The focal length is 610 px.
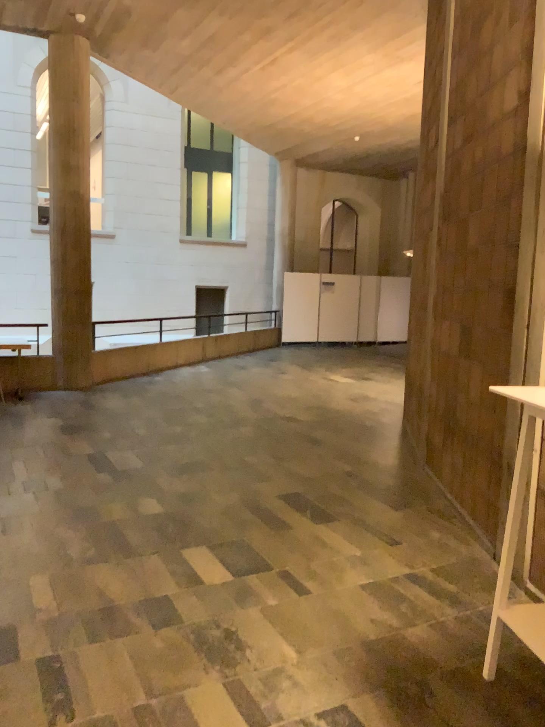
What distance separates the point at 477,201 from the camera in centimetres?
402

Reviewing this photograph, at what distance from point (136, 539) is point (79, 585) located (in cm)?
59

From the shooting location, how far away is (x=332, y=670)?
246cm

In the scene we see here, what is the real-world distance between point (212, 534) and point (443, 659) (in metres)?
1.64

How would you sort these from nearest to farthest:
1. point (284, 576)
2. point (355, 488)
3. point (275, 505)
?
point (284, 576)
point (275, 505)
point (355, 488)

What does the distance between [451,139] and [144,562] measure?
12.0ft

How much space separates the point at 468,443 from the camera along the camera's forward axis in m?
4.00

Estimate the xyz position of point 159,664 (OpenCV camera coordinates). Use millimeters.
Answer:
(-464, 1225, 2457)

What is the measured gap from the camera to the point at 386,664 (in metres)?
2.51

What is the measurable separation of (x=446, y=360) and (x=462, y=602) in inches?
80.5

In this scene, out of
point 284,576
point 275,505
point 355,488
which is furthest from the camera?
point 355,488

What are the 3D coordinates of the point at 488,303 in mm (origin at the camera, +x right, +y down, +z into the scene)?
(1321, -354, 3740)

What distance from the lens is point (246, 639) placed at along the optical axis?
8.72 ft

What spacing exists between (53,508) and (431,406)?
2.98m

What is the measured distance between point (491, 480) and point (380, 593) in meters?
0.97

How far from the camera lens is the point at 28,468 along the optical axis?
490 cm

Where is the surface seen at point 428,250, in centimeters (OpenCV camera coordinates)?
(127, -91, 498)

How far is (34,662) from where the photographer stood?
245cm

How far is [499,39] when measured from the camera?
369 cm

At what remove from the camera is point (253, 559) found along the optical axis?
3443 millimetres

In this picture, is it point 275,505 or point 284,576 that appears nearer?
point 284,576
